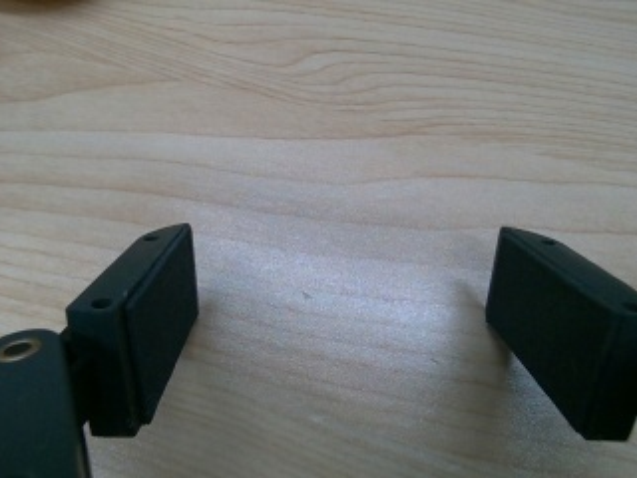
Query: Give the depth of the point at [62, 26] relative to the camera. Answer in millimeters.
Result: I'd say 149 millimetres.
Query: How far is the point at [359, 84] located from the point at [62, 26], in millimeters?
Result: I get 107 millimetres.
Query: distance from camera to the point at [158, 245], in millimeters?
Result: It's 76 millimetres away.
